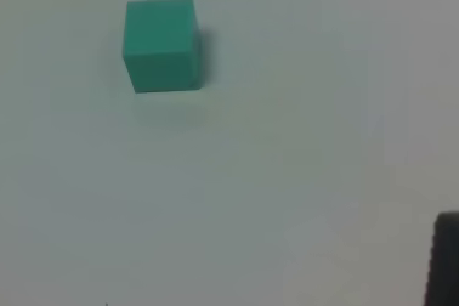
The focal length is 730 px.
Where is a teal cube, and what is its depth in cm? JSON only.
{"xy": [163, 45], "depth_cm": 40.6}
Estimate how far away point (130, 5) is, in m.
0.430
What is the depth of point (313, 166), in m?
0.384
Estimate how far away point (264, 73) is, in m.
0.428
